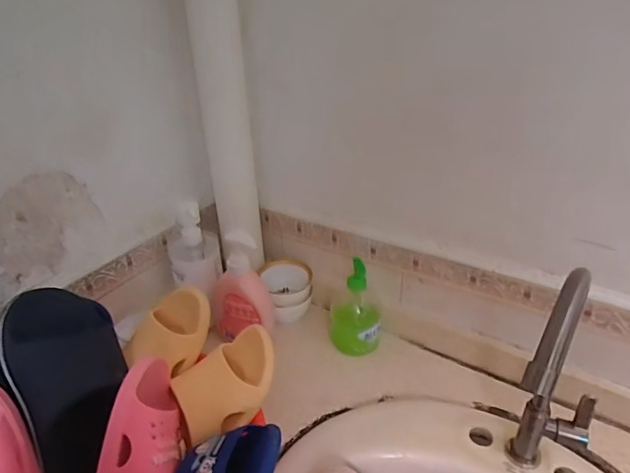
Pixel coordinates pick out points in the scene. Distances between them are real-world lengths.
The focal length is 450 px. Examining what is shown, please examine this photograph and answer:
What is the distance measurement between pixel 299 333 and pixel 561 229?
0.43 metres

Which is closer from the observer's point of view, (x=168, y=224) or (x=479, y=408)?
(x=479, y=408)

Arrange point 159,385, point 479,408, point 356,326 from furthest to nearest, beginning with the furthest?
point 356,326 → point 479,408 → point 159,385

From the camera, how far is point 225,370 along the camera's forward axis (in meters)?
0.53

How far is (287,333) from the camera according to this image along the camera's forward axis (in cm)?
77.4

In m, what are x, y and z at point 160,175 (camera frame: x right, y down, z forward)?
(-0.258, -0.103, 0.759)

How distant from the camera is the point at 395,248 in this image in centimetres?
72.7

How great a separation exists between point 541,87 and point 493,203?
0.16 m

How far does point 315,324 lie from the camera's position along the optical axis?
2.640ft

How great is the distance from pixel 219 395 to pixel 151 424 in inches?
3.42

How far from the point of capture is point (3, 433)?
1.369ft

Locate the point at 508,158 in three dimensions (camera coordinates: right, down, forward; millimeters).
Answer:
(261, -105, 613)

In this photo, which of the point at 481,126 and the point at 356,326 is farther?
the point at 356,326

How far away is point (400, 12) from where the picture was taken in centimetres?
65.2

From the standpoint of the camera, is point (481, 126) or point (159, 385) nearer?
point (159, 385)

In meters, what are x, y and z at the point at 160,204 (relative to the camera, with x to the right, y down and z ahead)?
(-0.261, -0.054, 0.768)

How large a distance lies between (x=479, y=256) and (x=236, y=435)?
41.0 cm

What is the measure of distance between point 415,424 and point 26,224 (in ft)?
1.91

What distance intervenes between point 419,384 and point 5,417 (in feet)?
1.75

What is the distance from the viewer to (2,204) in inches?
22.34

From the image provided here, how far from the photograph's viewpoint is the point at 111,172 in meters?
0.69

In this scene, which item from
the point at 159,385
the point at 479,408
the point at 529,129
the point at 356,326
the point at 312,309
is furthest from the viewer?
the point at 312,309

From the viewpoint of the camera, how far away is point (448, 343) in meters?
0.73
